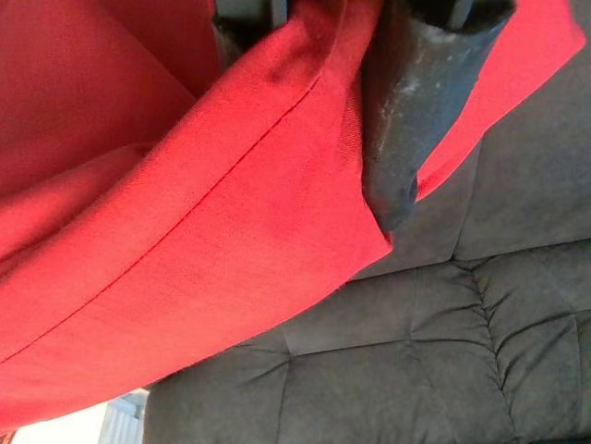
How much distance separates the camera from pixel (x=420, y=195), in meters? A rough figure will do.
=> 0.09
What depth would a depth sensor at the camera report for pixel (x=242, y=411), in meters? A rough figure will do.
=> 0.68
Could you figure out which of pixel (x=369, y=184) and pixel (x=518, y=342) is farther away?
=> pixel (x=518, y=342)
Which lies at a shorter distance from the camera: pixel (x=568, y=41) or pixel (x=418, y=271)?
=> pixel (x=568, y=41)
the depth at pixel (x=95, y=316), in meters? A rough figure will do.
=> 0.08
